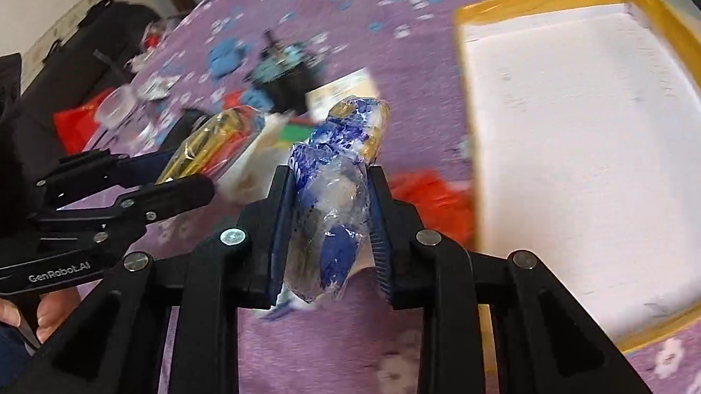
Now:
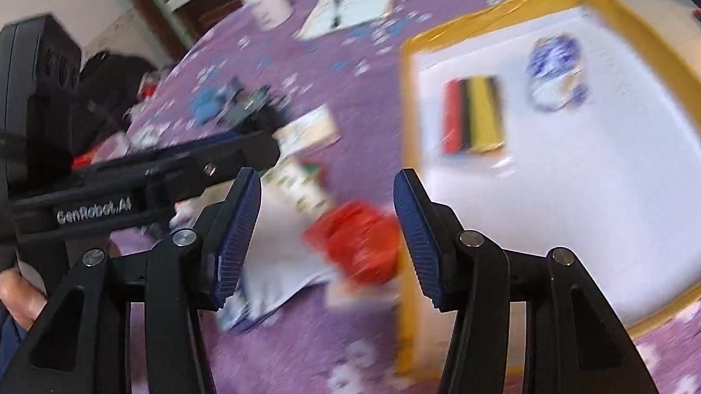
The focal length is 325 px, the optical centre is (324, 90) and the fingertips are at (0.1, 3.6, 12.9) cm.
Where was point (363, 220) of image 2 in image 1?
[438, 195]
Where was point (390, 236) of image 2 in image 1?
[465, 216]
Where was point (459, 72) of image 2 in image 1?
[508, 49]
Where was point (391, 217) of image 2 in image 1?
[466, 195]
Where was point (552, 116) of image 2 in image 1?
[601, 105]
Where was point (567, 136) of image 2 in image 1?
[614, 129]
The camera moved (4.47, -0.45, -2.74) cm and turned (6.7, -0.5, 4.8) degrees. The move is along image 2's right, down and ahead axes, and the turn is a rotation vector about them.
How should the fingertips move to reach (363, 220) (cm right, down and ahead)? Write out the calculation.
Match in image 1: (438, 195)
Lens distortion: too large to triangulate
Depth ~ 17.8 cm
Right of the camera ~ 2.3 cm
Down from the camera ~ 7.6 cm
Offset = (right, down, depth) - fingertips = (2.3, 7.6, 17.8) - (0.1, 3.6, 12.9) = (2.2, 4.0, 4.9) cm
Between the fingers? no
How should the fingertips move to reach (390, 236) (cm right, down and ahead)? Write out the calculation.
Match in image 1: (465, 216)
Lens distortion: too large to triangulate
Depth ~ 17.1 cm
Right of the camera ~ 3.8 cm
Down from the camera ~ 8.4 cm
Offset = (right, down, depth) - fingertips = (3.8, 8.4, 17.1) - (0.1, 3.6, 12.9) = (3.7, 4.8, 4.2) cm
Between the fingers? no
